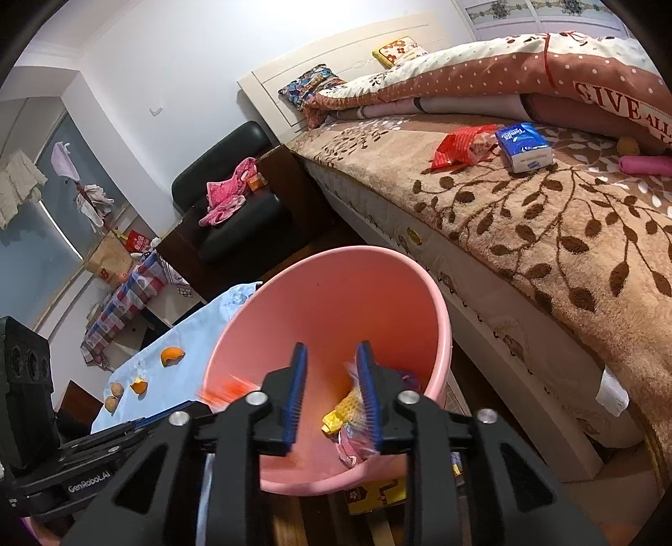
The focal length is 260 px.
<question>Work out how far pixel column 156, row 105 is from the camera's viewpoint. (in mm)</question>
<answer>The depth is 1232 millimetres.</answer>
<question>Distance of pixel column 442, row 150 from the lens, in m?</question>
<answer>0.298 metres, roughly.</answer>
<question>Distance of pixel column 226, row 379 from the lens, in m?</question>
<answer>It's about 0.233 metres away.</answer>
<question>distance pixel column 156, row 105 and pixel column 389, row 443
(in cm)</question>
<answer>Just about 226.8 centimetres.</answer>
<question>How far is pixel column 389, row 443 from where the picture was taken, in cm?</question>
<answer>I'd estimate 6.3 centimetres.</answer>
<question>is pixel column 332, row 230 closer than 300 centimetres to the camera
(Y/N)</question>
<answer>Y</answer>
